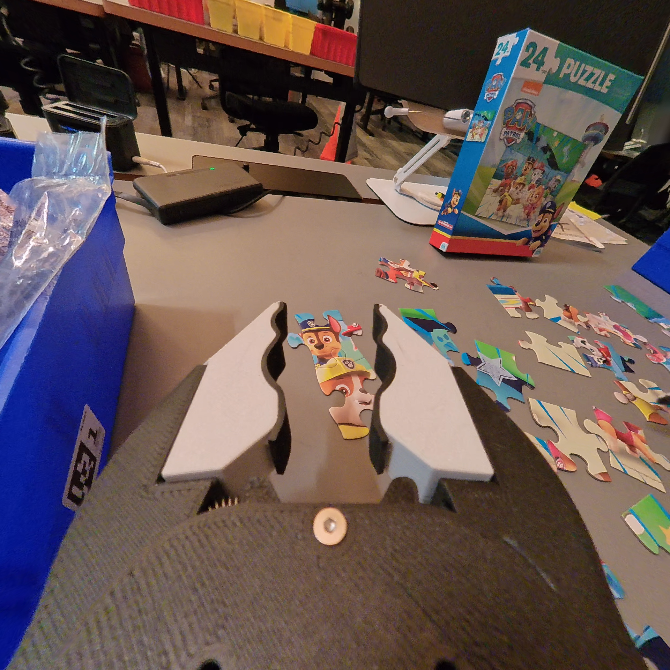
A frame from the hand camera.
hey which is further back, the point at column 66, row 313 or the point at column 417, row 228 The point at column 417, row 228
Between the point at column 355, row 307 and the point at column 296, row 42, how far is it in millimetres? 1547 millimetres
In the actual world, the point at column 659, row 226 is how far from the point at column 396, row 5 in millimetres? 4381 millimetres
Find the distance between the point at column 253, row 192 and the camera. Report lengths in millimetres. 350 millimetres
